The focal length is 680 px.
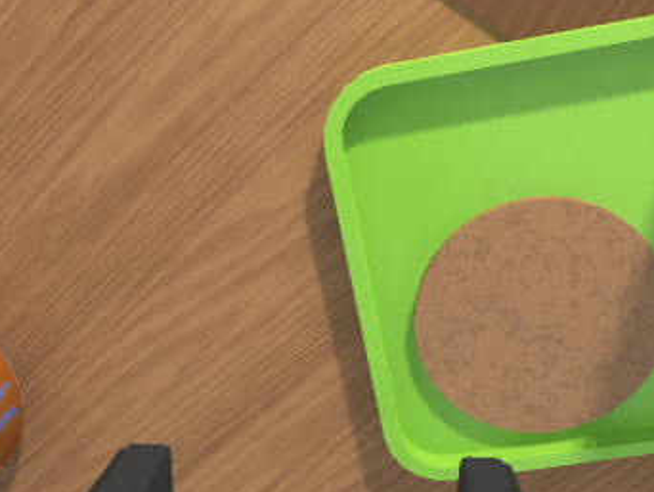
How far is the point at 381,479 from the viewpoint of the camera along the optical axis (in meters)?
0.254

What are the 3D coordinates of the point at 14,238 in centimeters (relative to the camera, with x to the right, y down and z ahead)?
(-10.5, -0.3, 23.8)

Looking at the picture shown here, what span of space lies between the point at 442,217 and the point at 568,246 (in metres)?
0.041

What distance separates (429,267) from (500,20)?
7.9 centimetres

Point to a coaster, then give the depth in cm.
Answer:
(542, 314), 21.9 cm

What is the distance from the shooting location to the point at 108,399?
0.836 ft

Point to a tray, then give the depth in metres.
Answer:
(633,146), 0.203 metres

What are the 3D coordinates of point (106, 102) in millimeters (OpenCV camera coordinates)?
(-69, -45, 220)

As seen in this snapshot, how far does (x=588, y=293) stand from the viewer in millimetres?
215

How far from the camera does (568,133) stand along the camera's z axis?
20.4 cm

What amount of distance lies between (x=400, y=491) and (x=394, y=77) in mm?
154

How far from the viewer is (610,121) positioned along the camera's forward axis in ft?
0.661

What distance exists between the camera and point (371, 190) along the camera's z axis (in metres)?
0.216

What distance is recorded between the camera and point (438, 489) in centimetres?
25.3

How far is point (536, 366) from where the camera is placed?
0.740ft
